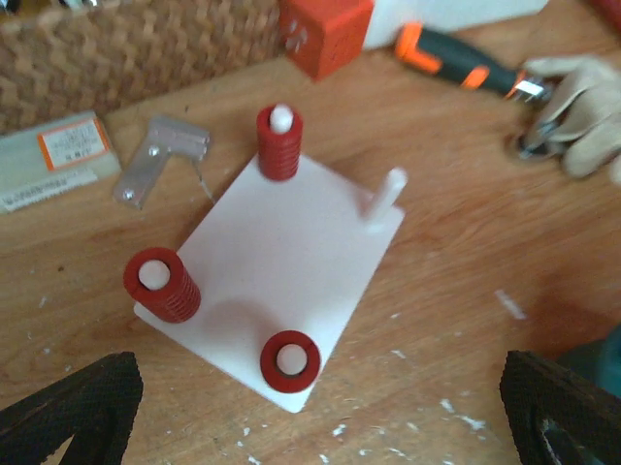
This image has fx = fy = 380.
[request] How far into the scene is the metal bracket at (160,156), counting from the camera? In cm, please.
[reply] 28.4 cm.
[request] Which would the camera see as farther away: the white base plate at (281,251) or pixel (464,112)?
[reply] Pixel (464,112).
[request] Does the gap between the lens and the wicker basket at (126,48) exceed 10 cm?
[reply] Yes.
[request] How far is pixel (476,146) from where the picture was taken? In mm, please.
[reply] 340 mm.
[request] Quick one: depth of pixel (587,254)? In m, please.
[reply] 0.309 m.
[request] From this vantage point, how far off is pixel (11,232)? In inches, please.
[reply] 10.0 in.
